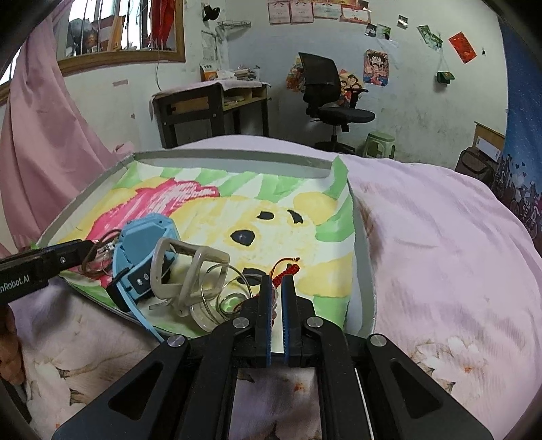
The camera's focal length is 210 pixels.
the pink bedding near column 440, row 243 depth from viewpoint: 19.1 cm.
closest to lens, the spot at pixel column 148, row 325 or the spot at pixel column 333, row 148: The spot at pixel column 148, row 325.
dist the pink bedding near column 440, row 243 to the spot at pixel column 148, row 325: 28.6 cm.
